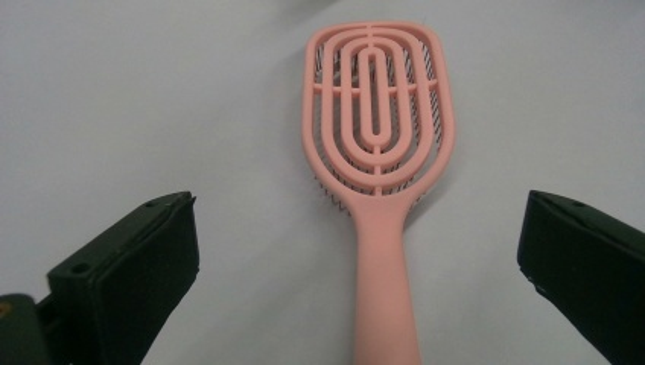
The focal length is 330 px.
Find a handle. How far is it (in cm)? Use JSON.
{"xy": [385, 342], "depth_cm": 12.5}
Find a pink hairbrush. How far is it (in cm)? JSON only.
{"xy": [378, 104], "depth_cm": 16.7}
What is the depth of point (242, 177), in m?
0.182
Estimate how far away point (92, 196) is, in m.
0.175
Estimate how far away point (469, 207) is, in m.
0.178
